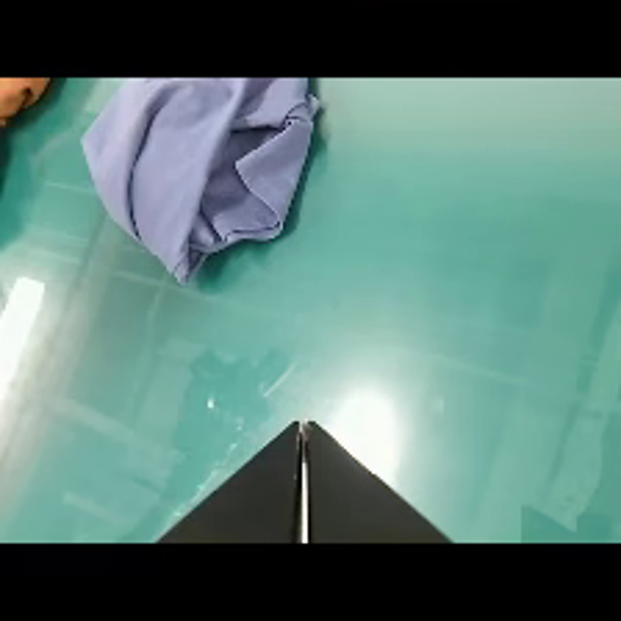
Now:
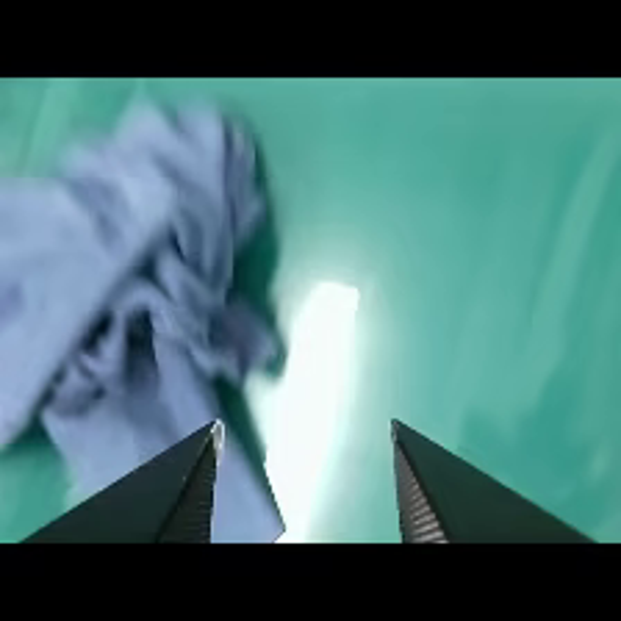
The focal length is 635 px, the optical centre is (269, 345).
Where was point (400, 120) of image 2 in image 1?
[461, 276]
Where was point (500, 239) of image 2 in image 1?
[546, 379]
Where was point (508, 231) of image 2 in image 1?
[553, 373]
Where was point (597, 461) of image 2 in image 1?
out of view
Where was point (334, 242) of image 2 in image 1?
[402, 371]
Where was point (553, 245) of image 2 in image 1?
[592, 387]
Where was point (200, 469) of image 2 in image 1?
on the gripper
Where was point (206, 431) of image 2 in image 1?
on the gripper
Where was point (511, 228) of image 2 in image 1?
[556, 371]
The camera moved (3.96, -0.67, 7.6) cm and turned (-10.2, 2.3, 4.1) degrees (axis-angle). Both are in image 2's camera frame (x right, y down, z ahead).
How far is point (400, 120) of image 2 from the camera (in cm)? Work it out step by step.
In image 1: (461, 276)
Lens distortion: small
With the camera's turn undone = (461, 276) rotated by (10.2, -2.3, -4.1) degrees = (431, 146)
Parallax in x = 431 − 400 = 31 px
Pixels from centre = 431 − 269 = 162 px
Depth = (focal length × move right − pixels from centre × move ahead) ÷ parallax = (635 × 3.96 − 162 × 7.6) ÷ 31 = (2514.6 − 1231.2) ÷ 31 = 1283.4 ÷ 31 = 41.4 cm
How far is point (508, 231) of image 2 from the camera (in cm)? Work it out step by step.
In image 1: (553, 373)
Lens distortion: small
With the camera's turn undone = (553, 373) rotated by (10.2, -2.3, -4.1) degrees = (523, 241)
Parallax in x = 523 − 508 = 15 px
Pixels from centre = 523 − 269 = 254 px
Depth = (focal length × move right − pixels from centre × move ahead) ÷ parallax = (635 × 3.96 − 254 × 7.6) ÷ 15 = (2514.6 − 1930.4) ÷ 15 = 584.2 ÷ 15 = 38.9 cm
